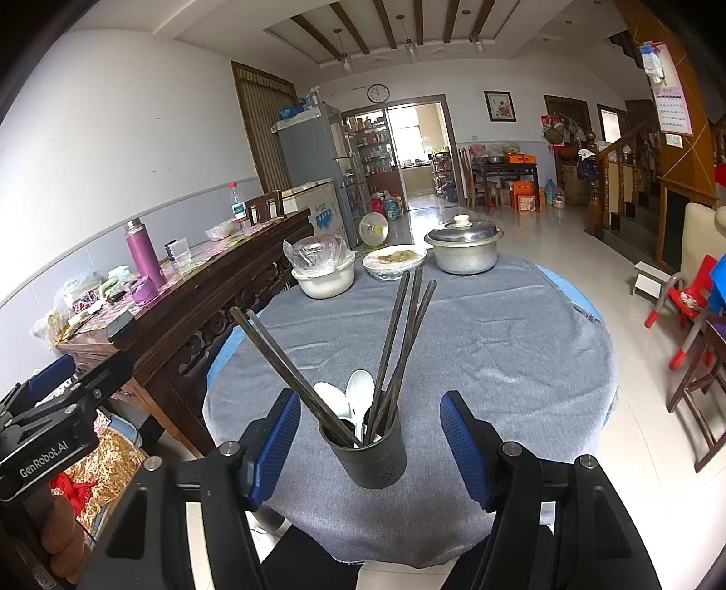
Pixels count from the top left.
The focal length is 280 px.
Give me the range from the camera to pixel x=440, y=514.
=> Around 23.8 centimetres
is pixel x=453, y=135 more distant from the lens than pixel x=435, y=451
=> Yes
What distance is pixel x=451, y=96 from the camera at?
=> Around 331.6 centimetres
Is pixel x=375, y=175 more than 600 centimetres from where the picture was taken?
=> No
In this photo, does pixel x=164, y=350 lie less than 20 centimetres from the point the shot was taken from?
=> No
